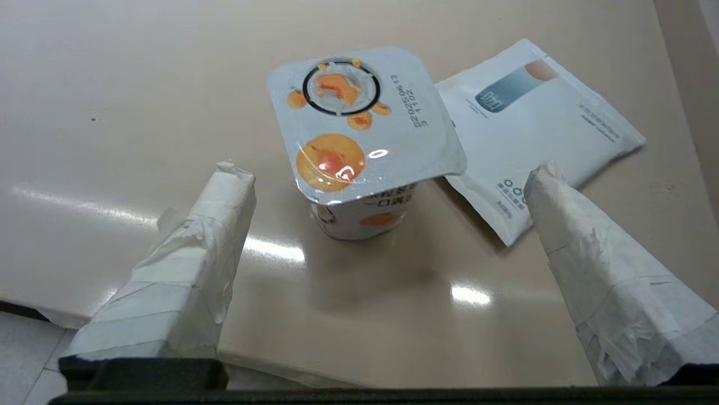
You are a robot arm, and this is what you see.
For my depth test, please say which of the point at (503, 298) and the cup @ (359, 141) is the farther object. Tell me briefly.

I'd go with the point at (503, 298).

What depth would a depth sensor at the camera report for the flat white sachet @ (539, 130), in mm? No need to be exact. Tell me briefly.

Somewhere near 206 mm.

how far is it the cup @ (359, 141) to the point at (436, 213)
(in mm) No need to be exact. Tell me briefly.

Straight line: 75 mm.

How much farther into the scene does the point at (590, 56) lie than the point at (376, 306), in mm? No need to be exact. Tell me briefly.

89 mm, approximately.

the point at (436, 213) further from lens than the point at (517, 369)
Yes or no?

Yes

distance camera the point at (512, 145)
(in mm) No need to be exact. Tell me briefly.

Looks like 199 mm.

